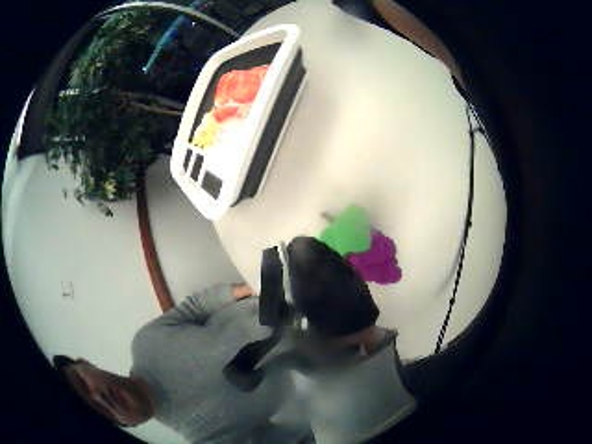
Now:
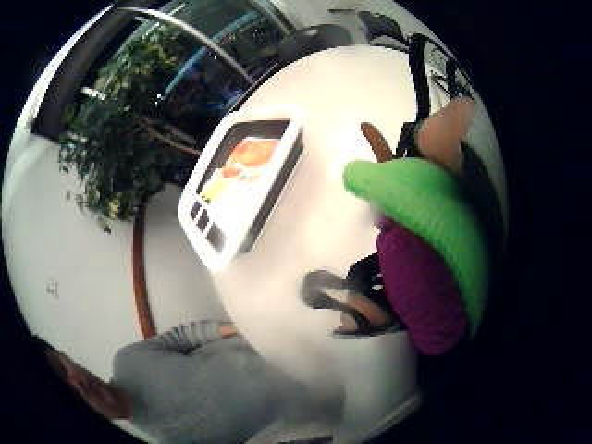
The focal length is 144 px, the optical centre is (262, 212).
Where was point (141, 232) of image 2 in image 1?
[145, 205]
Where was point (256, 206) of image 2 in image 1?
[256, 130]
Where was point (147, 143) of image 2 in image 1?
[132, 116]
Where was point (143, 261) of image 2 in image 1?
[152, 235]
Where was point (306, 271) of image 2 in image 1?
[324, 207]
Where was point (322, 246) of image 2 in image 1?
[341, 180]
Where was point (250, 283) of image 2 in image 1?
[259, 234]
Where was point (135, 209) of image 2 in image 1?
[133, 185]
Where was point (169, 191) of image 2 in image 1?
[164, 160]
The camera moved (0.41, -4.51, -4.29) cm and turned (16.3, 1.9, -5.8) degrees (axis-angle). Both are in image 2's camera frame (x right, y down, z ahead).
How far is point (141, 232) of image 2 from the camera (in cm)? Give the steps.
In image 1: (145, 205)
Lens distortion: too large to triangulate
Depth ≈ 120.2 cm
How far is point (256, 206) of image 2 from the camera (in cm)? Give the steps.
In image 1: (256, 130)
Lens distortion: too large to triangulate
Depth ≈ 23.5 cm
